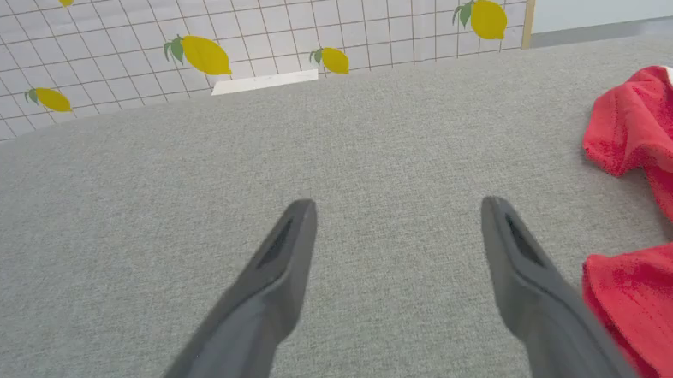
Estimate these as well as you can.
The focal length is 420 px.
please estimate depth for point [305, 243]
(in centimeters) 9.8 cm
please estimate depth for point [275, 262]
(in centimeters) 8.7 cm
please estimate depth for point [342, 42]
(in centimeters) 87.8 cm
